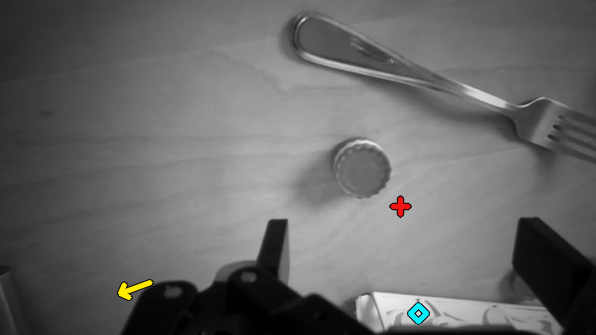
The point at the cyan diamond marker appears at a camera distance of 26.7 centimetres.
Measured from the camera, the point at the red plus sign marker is 25.9 centimetres away.
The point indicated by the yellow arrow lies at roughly 27.0 centimetres from the camera.
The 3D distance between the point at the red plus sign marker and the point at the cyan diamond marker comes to 7.3 centimetres.
